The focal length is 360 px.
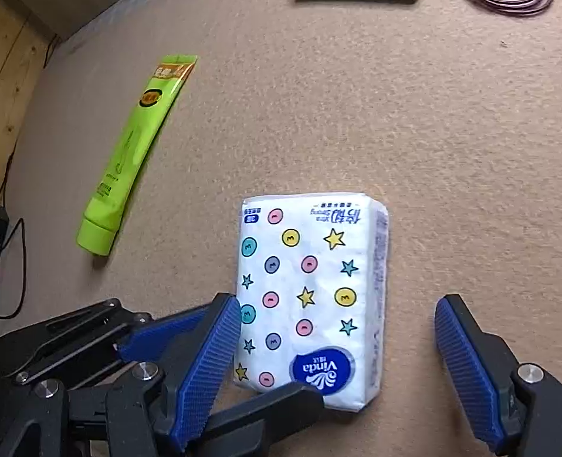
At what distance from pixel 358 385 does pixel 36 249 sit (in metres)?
0.402

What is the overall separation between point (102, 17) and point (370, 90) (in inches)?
18.74

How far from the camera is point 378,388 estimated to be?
0.409 feet

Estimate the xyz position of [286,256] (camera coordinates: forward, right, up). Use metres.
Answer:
(0.130, 0.002, -0.010)

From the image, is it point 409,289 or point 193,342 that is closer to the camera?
point 193,342

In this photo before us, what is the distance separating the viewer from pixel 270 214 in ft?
0.449

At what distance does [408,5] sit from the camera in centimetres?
15.2

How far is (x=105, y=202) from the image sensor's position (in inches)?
9.14

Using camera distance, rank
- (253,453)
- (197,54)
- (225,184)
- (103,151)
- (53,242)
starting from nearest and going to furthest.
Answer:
(253,453) → (225,184) → (197,54) → (103,151) → (53,242)

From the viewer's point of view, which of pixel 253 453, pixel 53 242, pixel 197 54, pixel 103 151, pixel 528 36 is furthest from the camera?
pixel 53 242

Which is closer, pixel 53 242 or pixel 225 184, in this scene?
pixel 225 184

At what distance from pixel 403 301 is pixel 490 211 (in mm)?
48

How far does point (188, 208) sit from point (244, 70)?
0.293 ft

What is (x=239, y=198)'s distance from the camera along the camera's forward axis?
0.186m

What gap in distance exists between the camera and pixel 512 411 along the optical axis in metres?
0.059

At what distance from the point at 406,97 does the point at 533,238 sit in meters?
0.081

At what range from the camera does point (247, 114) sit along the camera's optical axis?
195mm

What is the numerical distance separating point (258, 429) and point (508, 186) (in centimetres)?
11.9

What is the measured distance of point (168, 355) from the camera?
3.63 inches

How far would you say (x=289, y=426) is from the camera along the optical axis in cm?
10.2

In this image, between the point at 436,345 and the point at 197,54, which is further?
the point at 197,54

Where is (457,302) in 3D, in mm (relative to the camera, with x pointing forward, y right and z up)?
(104, 55, -25)

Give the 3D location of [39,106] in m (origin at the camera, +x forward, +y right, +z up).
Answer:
(0.494, -0.423, 0.195)
